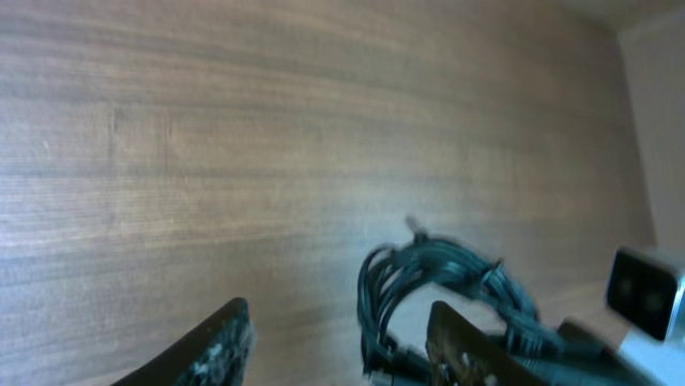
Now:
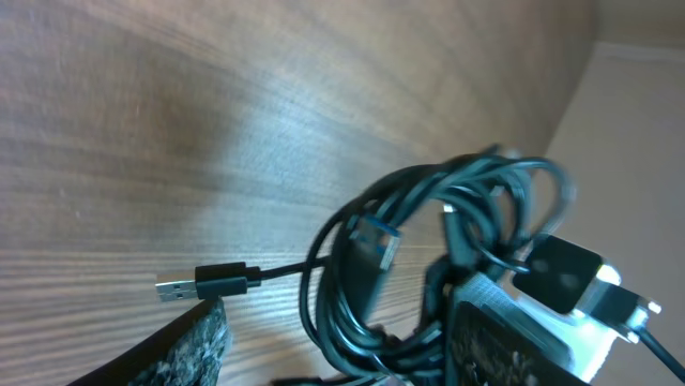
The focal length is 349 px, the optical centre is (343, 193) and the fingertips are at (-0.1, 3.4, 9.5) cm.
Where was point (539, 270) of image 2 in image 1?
[624, 291]
